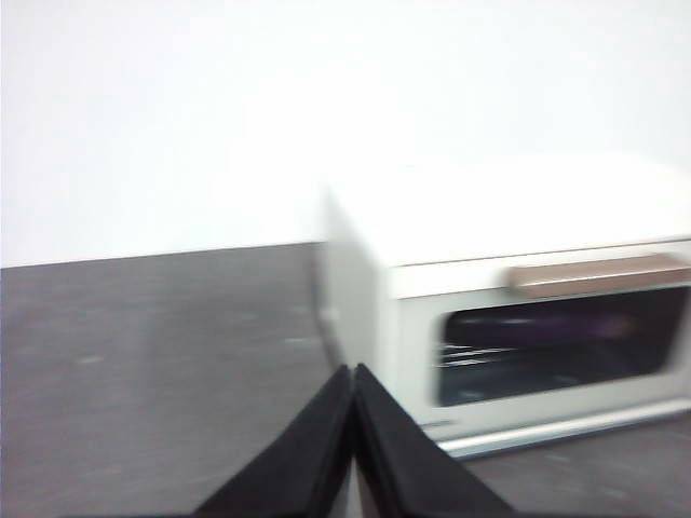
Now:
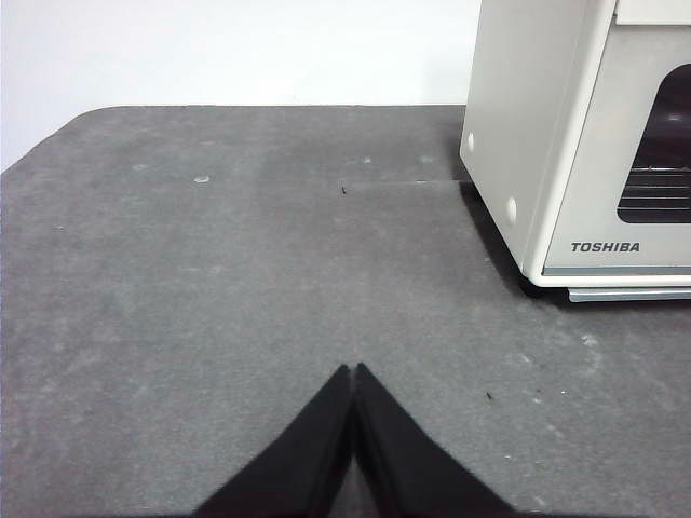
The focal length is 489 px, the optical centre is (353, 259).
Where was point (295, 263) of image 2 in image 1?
[184, 452]
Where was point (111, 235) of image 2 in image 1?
[7, 443]
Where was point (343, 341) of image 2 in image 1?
out of view
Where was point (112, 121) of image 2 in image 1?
out of view
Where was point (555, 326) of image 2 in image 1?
hidden
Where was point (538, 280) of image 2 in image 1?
hidden
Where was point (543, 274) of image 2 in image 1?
hidden
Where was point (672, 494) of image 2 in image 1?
out of view
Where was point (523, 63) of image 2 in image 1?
[349, 288]
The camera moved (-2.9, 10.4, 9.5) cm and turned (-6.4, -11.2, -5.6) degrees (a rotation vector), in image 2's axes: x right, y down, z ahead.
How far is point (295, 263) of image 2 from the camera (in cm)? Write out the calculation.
Match in image 1: (184, 452)
Lens distortion: small
With the camera's turn undone = (184, 452) rotated by (6.4, 11.2, 5.6) degrees = (275, 372)
Shift in y = 372 - 263 = 109 px
Pixels from centre = 372 - 259 = 113 px
Depth = (focal length * move down - pixels from centre * move ahead) / shift = (489 * 10.4 - 113 * 9.5) / 109 = (5085.6 - 1073.5) / 109 = 4012.1 / 109 = 36.8 cm
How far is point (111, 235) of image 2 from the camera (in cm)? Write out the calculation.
Match in image 1: (7, 443)
Lens distortion: small
With the camera's turn undone = (7, 443) rotated by (6.4, 11.2, 5.6) degrees = (131, 342)
Shift in y = 342 - 235 = 107 px
Pixels from centre = 342 - 259 = 83 px
Depth = (focal length * move down - pixels from centre * move ahead) / shift = (489 * 10.4 - 83 * 9.5) / 107 = (5085.6 - 788.5) / 107 = 4297.1 / 107 = 40.2 cm
